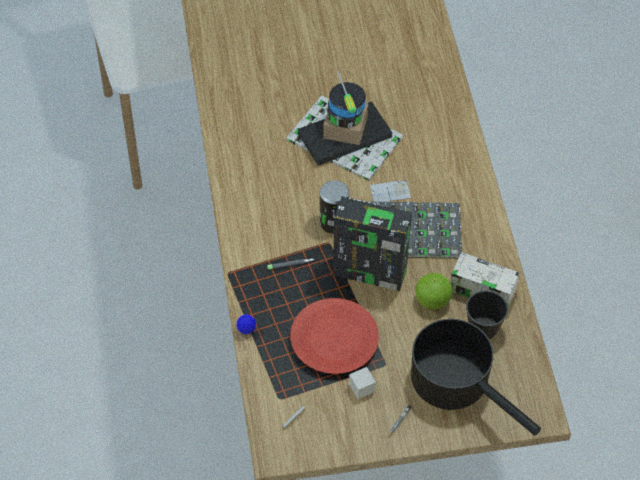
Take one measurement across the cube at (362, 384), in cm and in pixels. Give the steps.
True size: about 5.3 cm
Endpoints: (356, 372), (368, 394)
Size in the image = sqrt((368 - 356)^2 + (394 - 372)^2) = 25 px
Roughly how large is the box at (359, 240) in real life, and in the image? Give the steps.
True size: about 16.2 cm
Endpoints: (334, 235), (407, 251)
Size in the image = sqrt((407 - 334)^2 + (251 - 235)^2) = 75 px
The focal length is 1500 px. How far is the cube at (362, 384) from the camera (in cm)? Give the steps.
Depth = focal length * true size / size in the image = 1500 * 5.3 / 25 = 318.0 cm
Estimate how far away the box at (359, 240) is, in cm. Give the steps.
Depth = focal length * true size / size in the image = 1500 * 16.2 / 75 = 324.0 cm
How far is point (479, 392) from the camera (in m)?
3.152
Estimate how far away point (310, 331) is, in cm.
327.2
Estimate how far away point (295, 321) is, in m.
3.269
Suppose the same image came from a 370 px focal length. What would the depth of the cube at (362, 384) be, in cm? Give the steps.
Depth = focal length * true size / size in the image = 370 * 5.3 / 25 = 78.4 cm
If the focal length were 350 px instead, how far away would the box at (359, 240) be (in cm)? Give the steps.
Depth = focal length * true size / size in the image = 350 * 16.2 / 75 = 75.6 cm
